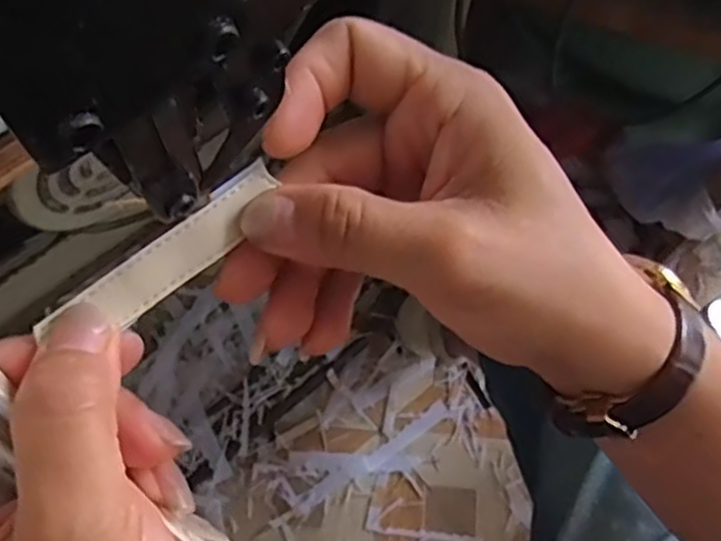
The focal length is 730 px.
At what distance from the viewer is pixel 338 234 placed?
18.4 cm

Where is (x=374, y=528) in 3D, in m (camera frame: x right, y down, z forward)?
(0.018, 0.348, 0.985)

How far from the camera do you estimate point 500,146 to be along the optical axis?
0.623ft

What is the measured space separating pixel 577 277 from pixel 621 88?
29.97 inches

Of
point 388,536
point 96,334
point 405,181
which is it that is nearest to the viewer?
point 96,334

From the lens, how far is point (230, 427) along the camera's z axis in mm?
987

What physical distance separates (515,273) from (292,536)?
878 millimetres

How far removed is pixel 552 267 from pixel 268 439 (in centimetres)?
87.3

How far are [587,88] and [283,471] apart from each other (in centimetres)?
64.3

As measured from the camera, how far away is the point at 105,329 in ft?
0.59

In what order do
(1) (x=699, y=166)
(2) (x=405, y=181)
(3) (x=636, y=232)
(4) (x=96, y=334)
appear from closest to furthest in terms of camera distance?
(4) (x=96, y=334), (2) (x=405, y=181), (1) (x=699, y=166), (3) (x=636, y=232)

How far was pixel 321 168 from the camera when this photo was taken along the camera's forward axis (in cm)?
20.5

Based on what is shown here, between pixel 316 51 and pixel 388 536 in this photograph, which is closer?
pixel 316 51

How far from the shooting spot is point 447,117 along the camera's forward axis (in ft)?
0.63

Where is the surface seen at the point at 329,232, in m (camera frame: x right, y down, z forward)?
(-0.008, -0.009, 0.184)

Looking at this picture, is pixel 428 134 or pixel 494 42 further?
pixel 494 42

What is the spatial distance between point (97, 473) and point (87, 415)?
0.01 m

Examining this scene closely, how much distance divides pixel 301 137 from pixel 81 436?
9.2cm

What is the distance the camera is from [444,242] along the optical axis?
0.585ft

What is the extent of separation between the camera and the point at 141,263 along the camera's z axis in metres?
0.19

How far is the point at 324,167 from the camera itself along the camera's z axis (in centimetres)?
20.5

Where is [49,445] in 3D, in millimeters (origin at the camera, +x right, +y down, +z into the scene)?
(-67, 38, 157)
